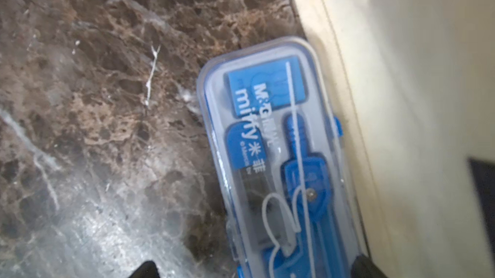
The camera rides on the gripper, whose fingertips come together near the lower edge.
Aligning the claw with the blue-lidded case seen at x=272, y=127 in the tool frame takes 7 millimeters to the right and 45 millimeters up.
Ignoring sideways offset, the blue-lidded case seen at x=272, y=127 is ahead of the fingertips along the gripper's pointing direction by 27 millimeters.
